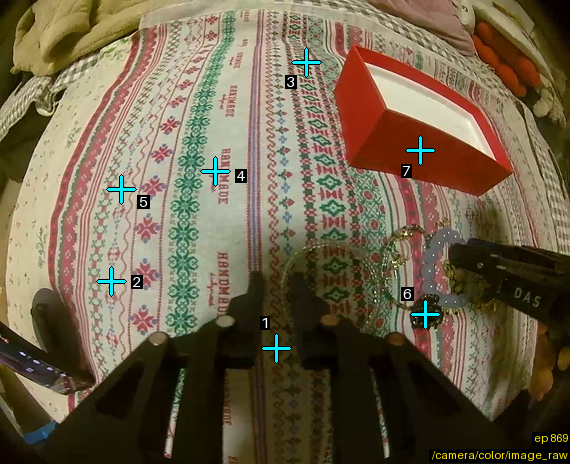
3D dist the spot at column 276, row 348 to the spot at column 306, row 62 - 25.4 cm
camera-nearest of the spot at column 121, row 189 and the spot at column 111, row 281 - the spot at column 111, row 281
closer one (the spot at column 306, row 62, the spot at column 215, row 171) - the spot at column 215, row 171
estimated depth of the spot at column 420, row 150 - 12.1 cm
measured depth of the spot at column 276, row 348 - 10.6 cm
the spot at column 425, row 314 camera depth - 11.9 cm
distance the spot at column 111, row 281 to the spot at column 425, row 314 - 21.7 cm
